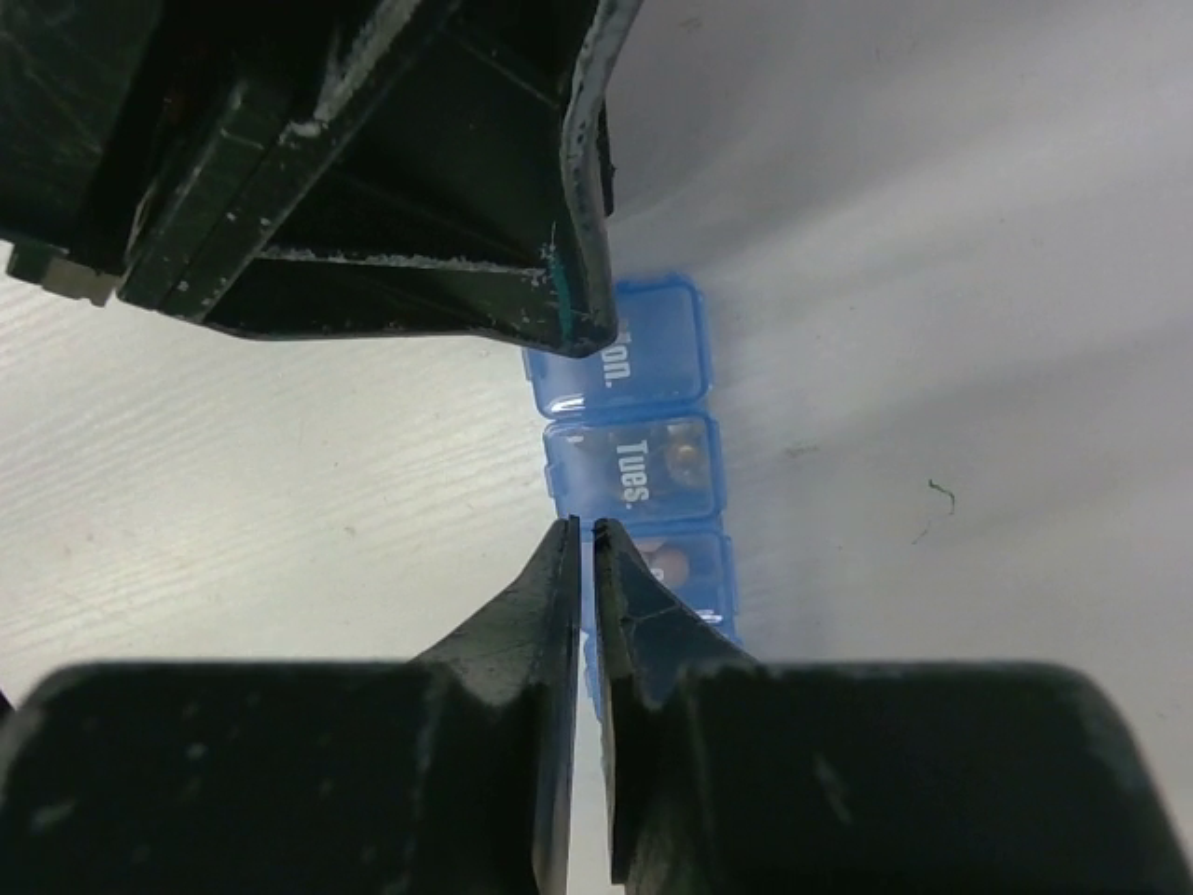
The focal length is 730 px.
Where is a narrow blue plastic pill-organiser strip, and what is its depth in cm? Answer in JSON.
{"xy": [630, 442], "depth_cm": 16.2}
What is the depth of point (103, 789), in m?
0.031
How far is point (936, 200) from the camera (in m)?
0.157
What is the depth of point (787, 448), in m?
0.181
